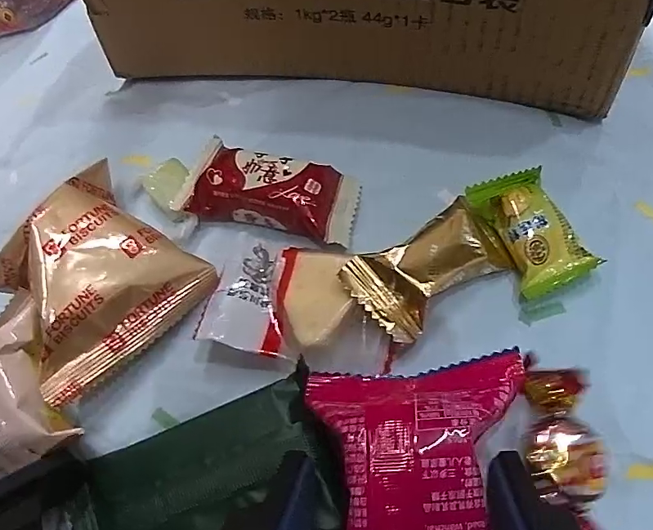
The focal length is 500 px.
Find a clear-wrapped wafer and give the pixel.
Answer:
(305,299)

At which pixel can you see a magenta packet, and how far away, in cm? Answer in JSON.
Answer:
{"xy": [411, 503], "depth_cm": 9.9}

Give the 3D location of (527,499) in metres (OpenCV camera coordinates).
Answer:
(0.037, 0.043, 0.081)

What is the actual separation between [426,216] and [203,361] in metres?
0.088

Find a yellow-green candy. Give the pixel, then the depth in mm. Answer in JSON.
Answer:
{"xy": [534, 242], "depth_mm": 150}

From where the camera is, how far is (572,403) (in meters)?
0.120

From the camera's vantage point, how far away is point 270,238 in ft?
0.562

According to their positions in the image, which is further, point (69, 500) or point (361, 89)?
point (361, 89)

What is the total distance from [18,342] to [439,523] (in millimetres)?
139

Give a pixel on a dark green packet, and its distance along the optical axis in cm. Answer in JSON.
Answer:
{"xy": [182, 478], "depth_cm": 12.9}

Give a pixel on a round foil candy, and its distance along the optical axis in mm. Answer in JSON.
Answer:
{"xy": [562, 454], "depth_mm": 111}

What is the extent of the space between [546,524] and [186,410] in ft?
0.360

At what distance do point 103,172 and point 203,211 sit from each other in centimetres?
4.6

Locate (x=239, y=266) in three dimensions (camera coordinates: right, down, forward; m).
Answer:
(-0.028, 0.000, 0.162)

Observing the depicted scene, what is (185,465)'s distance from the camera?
0.431 feet

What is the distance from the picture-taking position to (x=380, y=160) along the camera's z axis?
0.608 feet

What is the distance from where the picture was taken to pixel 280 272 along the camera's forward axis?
157mm

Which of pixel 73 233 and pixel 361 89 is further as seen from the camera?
pixel 361 89

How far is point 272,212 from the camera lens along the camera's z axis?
0.166 meters

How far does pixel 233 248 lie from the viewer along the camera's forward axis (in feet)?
0.561

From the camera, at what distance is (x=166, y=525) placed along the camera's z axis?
4.85 inches

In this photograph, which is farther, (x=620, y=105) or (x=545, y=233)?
(x=620, y=105)
